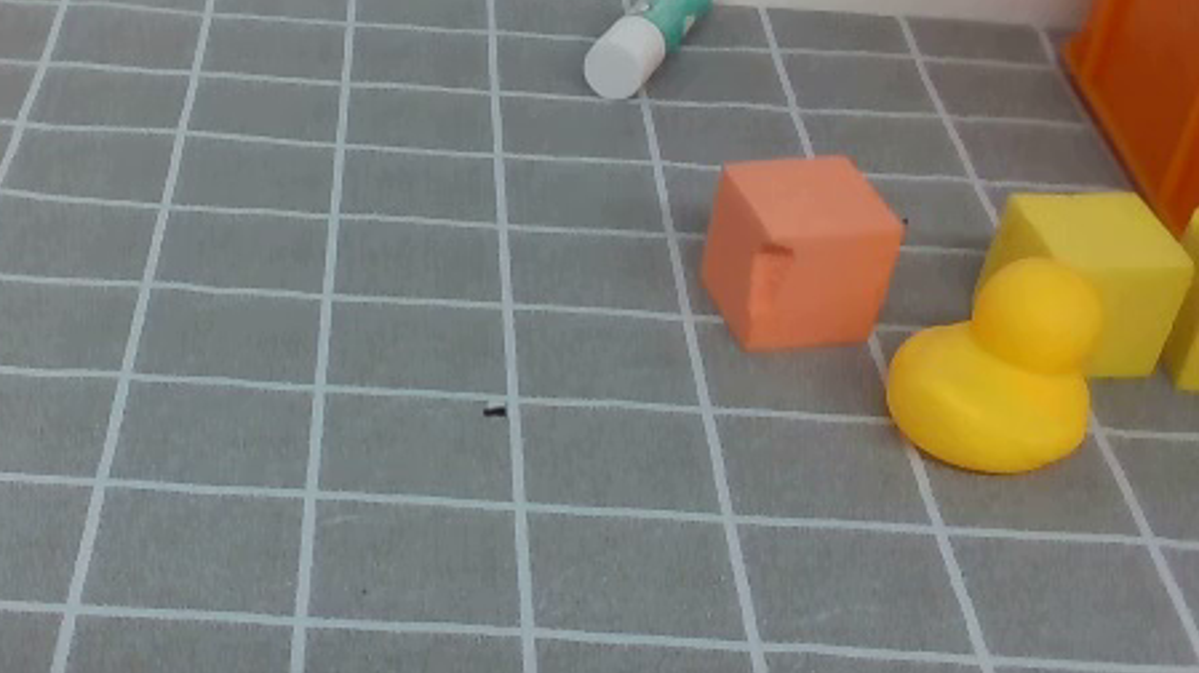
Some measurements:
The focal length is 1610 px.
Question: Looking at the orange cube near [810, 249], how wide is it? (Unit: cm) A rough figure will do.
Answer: 6 cm.

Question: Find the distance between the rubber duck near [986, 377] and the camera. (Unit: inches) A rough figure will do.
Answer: 17 in.

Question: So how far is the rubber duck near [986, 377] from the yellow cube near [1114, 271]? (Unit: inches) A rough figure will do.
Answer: 2 in.

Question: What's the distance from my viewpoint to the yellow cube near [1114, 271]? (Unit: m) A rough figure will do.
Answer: 0.44 m.

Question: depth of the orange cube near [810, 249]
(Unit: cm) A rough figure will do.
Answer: 46 cm.

